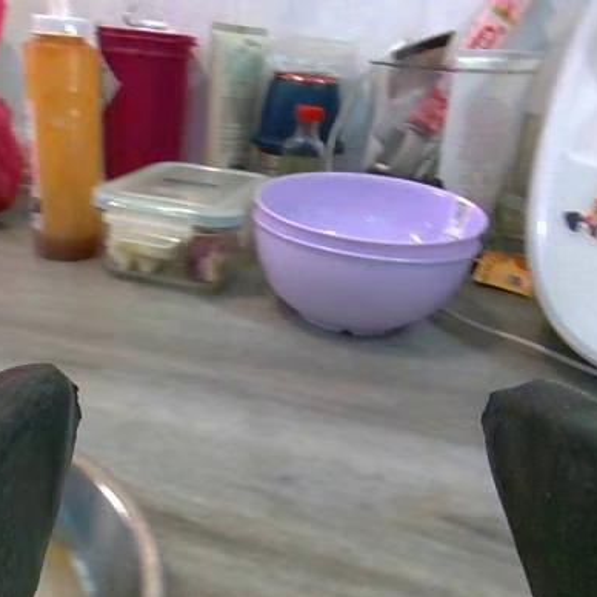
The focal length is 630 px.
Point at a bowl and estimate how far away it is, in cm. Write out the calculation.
Pixel: (346, 293)
Opposite edges: (263, 266), (446, 302)
Size in the image = sqrt((446 - 263)**2 + (302 - 266)**2) = 187 px
True size ~ 11.3 cm
Depth = focal length * true size / size in the image = 630 * 11.3 / 187 = 38.1 cm
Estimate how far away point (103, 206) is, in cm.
43.4
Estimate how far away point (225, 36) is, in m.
0.61
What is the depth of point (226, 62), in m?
0.62
